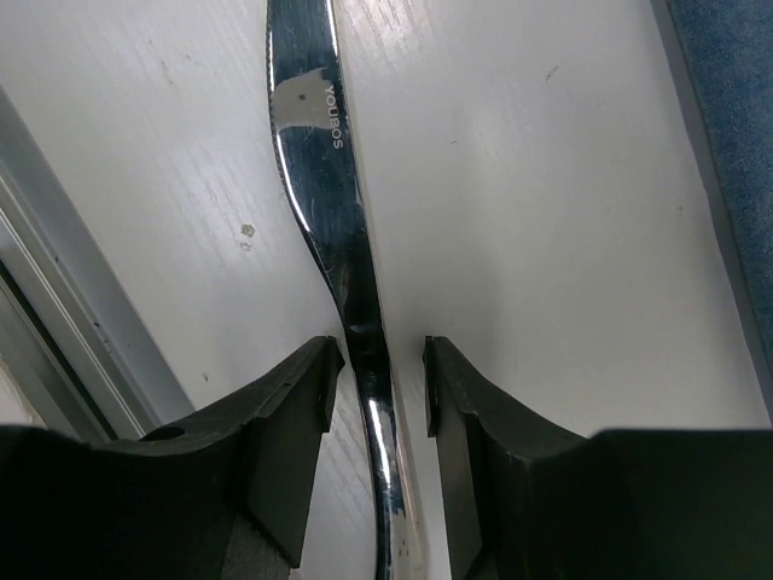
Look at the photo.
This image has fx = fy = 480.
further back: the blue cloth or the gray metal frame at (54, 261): the gray metal frame
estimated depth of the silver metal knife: 13.0 centimetres
